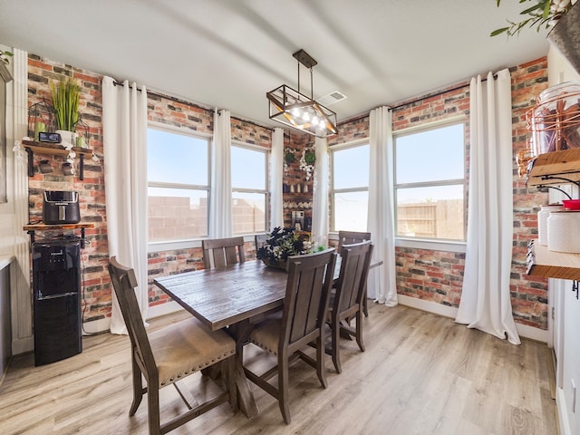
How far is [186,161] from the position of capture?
3.53 m

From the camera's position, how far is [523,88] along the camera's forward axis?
2576 millimetres

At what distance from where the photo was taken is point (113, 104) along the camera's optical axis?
273 cm

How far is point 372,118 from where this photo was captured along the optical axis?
361 cm

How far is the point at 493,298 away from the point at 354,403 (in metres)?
1.95

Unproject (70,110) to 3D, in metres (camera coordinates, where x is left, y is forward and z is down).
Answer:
(2.13, 2.48, -1.04)

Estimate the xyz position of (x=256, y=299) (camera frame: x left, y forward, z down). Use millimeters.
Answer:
(214, 1652, 530)

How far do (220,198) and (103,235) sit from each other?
1.40 m

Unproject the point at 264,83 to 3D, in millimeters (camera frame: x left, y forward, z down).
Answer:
(293, 2904, -1517)

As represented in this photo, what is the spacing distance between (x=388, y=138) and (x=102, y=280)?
387cm

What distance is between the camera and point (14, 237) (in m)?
2.29

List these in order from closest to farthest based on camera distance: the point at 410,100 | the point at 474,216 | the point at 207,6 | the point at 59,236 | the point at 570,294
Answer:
the point at 570,294
the point at 207,6
the point at 59,236
the point at 474,216
the point at 410,100

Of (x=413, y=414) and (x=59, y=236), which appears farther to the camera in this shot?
(x=59, y=236)

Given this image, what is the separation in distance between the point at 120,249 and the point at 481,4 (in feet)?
12.6

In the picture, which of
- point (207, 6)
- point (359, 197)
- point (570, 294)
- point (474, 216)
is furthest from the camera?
point (359, 197)

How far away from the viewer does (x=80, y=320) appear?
7.64 ft

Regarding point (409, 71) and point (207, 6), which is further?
point (409, 71)

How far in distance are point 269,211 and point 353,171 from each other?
1.55 metres

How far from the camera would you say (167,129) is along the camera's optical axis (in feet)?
10.9

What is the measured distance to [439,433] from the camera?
1530 mm

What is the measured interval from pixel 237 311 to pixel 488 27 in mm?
2812

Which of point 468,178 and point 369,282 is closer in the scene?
point 468,178

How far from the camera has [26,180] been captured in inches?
92.8
